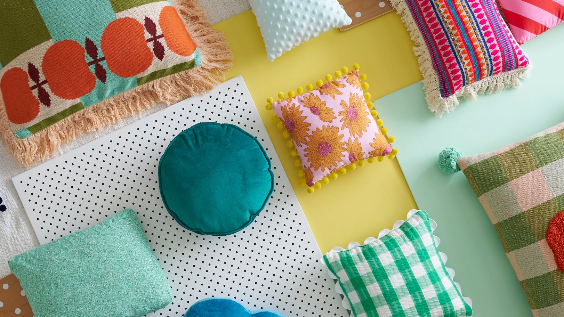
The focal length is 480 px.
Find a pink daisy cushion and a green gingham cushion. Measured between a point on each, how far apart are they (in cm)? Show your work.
Pink daisy cushion: at (332, 127), depth ~ 128.3 cm
Green gingham cushion: at (399, 274), depth ~ 125.7 cm
Gap across the image ~ 41.9 cm
Depth gap = 128.3 - 125.7 = 2.6 cm
Total distance = sqrt(gap across the image**2 + depth gap**2) = sqrt(41.9**2 + 2.6**2) = 42.0 cm
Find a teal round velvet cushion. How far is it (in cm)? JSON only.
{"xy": [214, 178], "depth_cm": 119.7}
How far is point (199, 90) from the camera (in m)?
1.365
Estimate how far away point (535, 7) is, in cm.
134.9
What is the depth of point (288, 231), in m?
1.366
